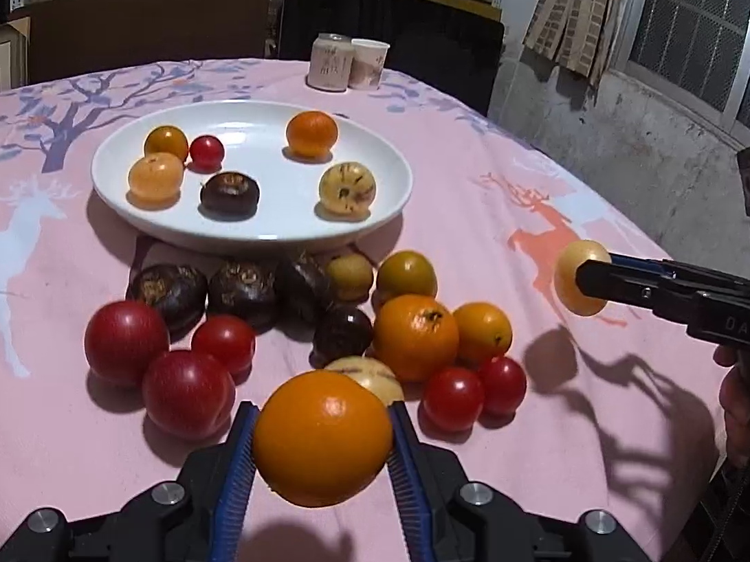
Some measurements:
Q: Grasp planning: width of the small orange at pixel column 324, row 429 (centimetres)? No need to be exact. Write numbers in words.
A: three centimetres
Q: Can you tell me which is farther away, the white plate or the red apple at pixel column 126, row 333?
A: the white plate
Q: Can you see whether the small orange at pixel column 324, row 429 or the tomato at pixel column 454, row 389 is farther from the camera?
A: the tomato
